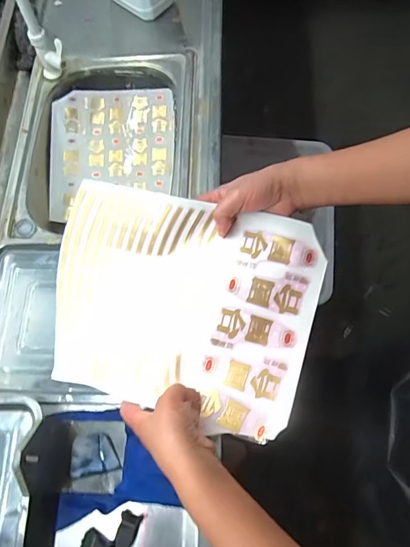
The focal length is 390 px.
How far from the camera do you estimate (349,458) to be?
649 millimetres

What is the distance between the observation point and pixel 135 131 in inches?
35.25

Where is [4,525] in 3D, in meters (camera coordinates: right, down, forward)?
(-0.270, 0.342, 0.491)

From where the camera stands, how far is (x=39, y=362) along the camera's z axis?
2.056 feet

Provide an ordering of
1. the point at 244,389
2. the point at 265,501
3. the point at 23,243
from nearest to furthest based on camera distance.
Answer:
the point at 244,389
the point at 265,501
the point at 23,243

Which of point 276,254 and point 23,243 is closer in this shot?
point 276,254

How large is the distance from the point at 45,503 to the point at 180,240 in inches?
16.03

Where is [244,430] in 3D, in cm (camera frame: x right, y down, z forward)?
(4.2, 16.6, 38.6)

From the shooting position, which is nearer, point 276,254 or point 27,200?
point 276,254

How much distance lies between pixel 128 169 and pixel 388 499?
805 millimetres

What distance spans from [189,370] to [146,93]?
0.71m

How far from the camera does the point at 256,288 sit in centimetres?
44.6

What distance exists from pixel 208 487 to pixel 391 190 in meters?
0.34

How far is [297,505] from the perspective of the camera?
0.63 m

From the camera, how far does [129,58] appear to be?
0.92 m

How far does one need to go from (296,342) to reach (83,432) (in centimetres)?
35.3

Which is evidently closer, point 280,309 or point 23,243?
point 280,309

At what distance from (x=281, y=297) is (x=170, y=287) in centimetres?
13.3

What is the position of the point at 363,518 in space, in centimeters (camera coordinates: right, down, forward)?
(26.4, 40.9, 59.6)

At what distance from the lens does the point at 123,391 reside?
0.45 meters

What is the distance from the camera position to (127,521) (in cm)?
51.2

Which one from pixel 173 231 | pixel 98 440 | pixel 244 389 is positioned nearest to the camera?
pixel 244 389

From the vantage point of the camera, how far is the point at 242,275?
452mm
